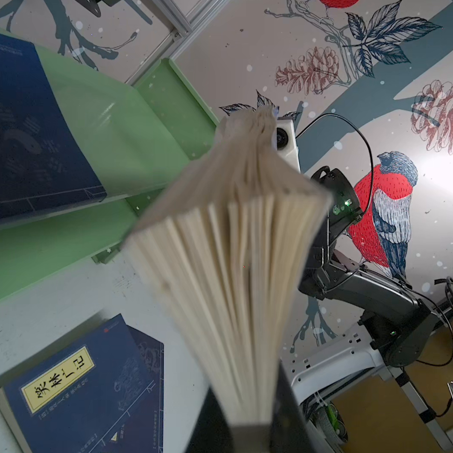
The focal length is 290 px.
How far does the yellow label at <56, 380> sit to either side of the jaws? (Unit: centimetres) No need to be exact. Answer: 24 centimetres left.
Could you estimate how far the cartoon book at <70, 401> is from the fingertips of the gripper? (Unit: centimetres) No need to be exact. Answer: About 41 centimetres.
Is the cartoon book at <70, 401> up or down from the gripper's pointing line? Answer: Down.
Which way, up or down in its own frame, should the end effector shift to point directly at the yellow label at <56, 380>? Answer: Down.
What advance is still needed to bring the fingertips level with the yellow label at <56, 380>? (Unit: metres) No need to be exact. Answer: About 0.18 metres.
